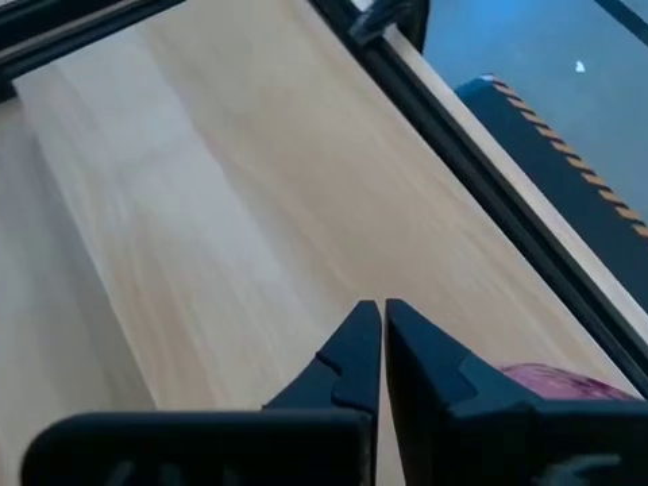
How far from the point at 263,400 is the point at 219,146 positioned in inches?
5.89

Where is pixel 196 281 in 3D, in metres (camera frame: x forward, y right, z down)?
(0.236, -0.067, 0.020)

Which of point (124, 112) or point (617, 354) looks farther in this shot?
point (124, 112)

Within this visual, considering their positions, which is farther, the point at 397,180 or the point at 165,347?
the point at 397,180

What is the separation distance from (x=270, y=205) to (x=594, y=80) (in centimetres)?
150.3

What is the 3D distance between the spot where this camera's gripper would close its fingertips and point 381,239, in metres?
0.131

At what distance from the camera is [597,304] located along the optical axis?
24.0 cm

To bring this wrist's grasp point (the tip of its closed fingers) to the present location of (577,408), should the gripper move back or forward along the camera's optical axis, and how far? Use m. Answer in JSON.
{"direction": "back", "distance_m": 0.074}

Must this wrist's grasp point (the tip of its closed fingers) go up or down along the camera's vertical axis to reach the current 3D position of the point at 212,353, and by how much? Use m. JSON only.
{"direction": "down", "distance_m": 0.037}

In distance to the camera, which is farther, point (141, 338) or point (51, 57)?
point (51, 57)

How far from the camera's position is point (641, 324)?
9.50 inches

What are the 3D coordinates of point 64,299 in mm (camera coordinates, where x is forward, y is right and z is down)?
(283, -165, 36)

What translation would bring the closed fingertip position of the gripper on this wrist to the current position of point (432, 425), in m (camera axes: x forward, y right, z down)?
(-0.044, 0.002, 0.009)

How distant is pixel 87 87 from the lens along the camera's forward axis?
29.4 cm

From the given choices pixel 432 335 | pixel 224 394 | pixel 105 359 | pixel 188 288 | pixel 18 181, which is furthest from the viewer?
pixel 18 181

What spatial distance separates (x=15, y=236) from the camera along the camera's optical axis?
303 millimetres

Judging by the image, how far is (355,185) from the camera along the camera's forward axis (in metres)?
0.252

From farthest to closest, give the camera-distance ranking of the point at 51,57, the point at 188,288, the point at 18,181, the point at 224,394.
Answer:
the point at 51,57 → the point at 18,181 → the point at 188,288 → the point at 224,394

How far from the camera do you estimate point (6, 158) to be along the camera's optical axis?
32.8cm

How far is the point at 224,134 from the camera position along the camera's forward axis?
0.891 feet

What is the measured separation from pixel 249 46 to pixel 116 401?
0.239 metres

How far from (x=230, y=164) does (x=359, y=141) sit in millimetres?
79

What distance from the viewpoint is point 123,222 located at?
0.253 m

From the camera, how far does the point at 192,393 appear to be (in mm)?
214

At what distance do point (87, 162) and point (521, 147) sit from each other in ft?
4.141

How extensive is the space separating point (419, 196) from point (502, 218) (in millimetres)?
58

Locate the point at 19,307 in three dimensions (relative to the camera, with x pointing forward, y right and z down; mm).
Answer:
(284, -193, 41)
